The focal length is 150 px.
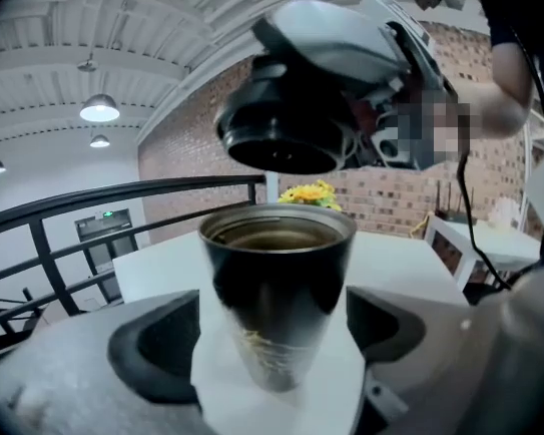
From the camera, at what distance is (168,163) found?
2.420m

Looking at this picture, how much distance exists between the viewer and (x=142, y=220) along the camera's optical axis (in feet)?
13.016

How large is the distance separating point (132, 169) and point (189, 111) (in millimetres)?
3472

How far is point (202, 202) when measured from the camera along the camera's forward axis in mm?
2020

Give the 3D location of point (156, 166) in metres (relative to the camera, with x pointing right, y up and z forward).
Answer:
(-2.584, 1.139, 2.792)

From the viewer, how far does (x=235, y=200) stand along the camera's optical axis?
1665 mm

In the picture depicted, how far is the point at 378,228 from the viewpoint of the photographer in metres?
0.980

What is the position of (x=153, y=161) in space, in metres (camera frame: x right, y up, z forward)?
(-2.767, 1.307, 2.864)

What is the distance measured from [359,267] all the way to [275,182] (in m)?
0.986

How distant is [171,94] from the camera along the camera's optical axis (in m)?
1.766

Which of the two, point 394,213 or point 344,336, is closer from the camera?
point 344,336

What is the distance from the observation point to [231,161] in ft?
5.147

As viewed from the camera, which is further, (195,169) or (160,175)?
(160,175)

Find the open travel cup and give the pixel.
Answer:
(277, 292)

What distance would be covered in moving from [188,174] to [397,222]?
2.569 meters

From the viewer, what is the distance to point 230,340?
158 millimetres

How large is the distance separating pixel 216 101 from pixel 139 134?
3.379 m

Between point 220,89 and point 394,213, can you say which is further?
point 220,89
